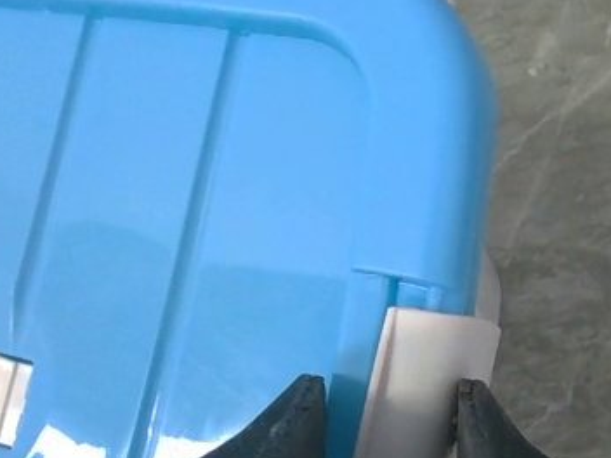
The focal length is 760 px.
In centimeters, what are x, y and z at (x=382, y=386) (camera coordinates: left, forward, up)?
(-1.5, 14.3, -3.0)

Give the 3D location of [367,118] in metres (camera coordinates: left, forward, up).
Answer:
(-0.014, 0.172, 0.025)

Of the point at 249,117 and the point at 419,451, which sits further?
the point at 249,117

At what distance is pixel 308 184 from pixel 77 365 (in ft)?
0.229

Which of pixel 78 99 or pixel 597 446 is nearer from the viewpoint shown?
pixel 78 99

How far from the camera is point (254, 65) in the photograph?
188mm

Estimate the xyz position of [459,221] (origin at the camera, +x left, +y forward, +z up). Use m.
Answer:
(-0.032, 0.153, 0.002)

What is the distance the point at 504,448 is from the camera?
0.321 ft

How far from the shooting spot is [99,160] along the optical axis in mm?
198

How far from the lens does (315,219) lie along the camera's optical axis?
17.2cm

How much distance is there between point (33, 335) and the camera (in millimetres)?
192

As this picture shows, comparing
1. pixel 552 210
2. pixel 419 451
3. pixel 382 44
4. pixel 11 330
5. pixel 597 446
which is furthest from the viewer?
pixel 552 210

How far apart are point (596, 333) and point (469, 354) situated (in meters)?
0.180

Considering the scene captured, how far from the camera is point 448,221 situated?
0.500ft

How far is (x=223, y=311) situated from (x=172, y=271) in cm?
1.7

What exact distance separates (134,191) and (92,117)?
0.080 feet

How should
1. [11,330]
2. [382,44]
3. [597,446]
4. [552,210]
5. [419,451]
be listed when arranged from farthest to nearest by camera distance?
[552,210], [597,446], [11,330], [382,44], [419,451]

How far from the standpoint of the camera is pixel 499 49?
0.351 metres

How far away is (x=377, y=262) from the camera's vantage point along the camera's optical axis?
0.154 m

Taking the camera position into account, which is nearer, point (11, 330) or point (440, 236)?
point (440, 236)

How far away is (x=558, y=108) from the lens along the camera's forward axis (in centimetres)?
33.2

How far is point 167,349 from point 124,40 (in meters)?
0.080
